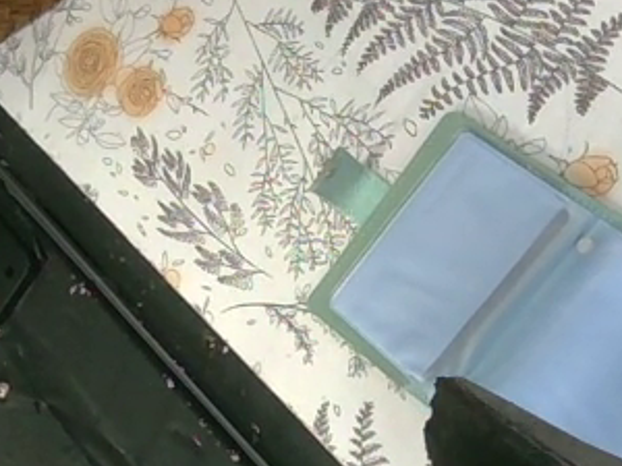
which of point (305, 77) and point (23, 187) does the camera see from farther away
point (23, 187)

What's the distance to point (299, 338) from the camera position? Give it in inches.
15.9 in

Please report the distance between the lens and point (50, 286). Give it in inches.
18.5 in

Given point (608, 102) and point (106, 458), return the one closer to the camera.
point (608, 102)

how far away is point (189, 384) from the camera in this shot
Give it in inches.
17.0 in

